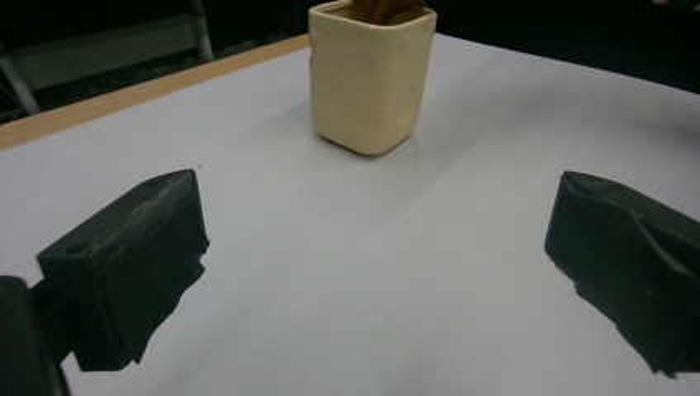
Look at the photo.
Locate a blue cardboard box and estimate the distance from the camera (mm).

not in view

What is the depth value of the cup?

266 mm

